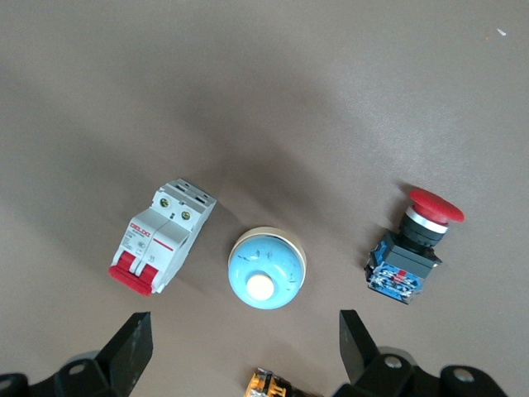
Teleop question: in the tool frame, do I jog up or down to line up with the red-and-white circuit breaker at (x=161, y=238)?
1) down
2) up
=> 2)
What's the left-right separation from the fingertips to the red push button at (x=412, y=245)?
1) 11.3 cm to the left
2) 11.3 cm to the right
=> 2)
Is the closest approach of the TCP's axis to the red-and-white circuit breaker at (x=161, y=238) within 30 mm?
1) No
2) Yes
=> 1)
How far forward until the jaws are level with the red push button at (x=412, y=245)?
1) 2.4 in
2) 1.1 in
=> 1)
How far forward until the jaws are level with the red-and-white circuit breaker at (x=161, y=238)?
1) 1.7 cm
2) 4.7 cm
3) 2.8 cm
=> 2)
